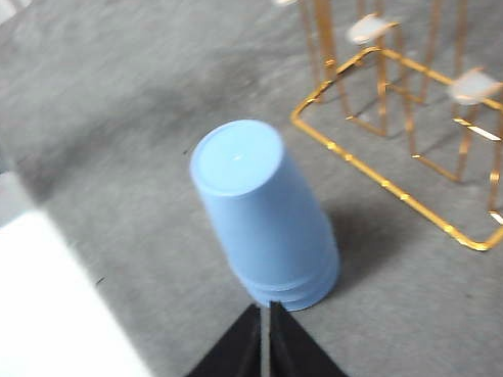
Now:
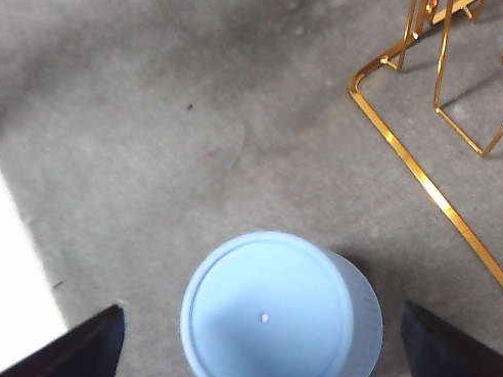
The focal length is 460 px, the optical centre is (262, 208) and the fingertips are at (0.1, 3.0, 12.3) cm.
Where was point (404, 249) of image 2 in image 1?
[346, 202]
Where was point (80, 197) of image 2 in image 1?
[112, 222]
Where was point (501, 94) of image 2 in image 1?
[389, 103]
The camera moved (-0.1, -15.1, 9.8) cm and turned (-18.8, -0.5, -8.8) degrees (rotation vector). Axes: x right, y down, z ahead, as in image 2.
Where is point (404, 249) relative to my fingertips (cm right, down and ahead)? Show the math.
In image 1: (346, 202)
Lens distortion: small
With the camera's turn undone = (346, 202) rotated by (18.8, 0.5, 8.8) degrees = (367, 60)
Shift in y = 60 - 249 = -189 px
Pixels from centre = 60 - 208 = -148 px
Depth = (focal length * move down - pixels from centre * move ahead) / shift = (460 * (-15.1) - (-148) * 9.8) / (-189) = (-6946 - (-1450.4)) / (-189) = -5495.6 / (-189) = 29.1 cm
Right of the camera = (x - centre x) * depth / focal length = (404 - 262) * 29.1 / 460 = 9.0 cm
Down from the camera = (y - centre y) * depth / focal length = (249 - 208) * 29.1 / 460 = 2.6 cm
Offset = (right, down, depth) - fingertips = (9.0, 2.6, 29.1) - (0.1, 3.0, 12.3) = (8.9, -0.4, 16.8) cm
Between the fingers? no
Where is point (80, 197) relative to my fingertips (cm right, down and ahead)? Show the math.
In image 1: (112, 222)
Lens distortion: small
With the camera's turn undone = (112, 222) rotated by (18.8, 0.5, 8.8) degrees = (120, 43)
Shift in y = 43 - 197 = -154 px
Pixels from centre = 43 - 208 = -165 px
Depth = (focal length * move down - pixels from centre * move ahead) / shift = (460 * (-15.1) - (-165) * 9.8) / (-154) = (-6946 - (-1617)) / (-154) = -5329 / (-154) = 34.6 cm
Right of the camera = (x - centre x) * depth / focal length = (80 - 262) * 34.6 / 460 = -13.7 cm
Down from the camera = (y - centre y) * depth / focal length = (197 - 208) * 34.6 / 460 = -0.8 cm
Offset = (right, down, depth) - fingertips = (-13.7, -0.8, 34.6) - (0.1, 3.0, 12.3) = (-13.8, -3.8, 22.3) cm
Between the fingers? no
